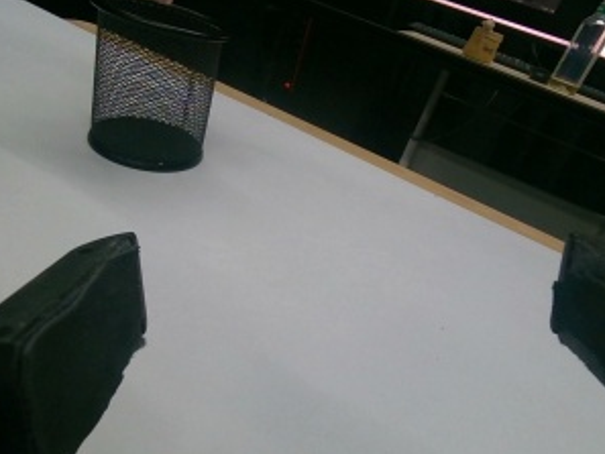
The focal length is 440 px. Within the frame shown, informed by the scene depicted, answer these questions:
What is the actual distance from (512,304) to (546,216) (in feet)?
4.95

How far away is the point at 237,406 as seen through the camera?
0.575 ft

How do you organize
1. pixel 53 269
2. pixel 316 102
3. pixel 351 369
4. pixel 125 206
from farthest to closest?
pixel 316 102, pixel 125 206, pixel 351 369, pixel 53 269

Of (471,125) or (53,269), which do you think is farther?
(471,125)

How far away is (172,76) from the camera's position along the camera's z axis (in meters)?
0.28

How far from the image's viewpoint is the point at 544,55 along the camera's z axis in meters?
1.40

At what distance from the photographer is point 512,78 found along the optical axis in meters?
1.00

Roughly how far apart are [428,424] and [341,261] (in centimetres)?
11.5

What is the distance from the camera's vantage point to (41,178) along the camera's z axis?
265 mm

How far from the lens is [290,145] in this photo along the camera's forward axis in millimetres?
433

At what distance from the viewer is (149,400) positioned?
167 mm

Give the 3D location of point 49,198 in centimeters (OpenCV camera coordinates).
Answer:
(-14.2, -1.6, 25.1)

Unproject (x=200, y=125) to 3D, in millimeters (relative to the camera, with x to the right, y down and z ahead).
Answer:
(-73, -74, 320)

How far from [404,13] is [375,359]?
1557mm

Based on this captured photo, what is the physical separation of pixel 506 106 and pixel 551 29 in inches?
10.75

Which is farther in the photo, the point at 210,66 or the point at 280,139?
the point at 280,139

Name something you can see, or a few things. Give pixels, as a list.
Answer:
- mesh cup (153, 86)
- clear bottle (587, 45)

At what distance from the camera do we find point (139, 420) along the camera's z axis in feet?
0.52
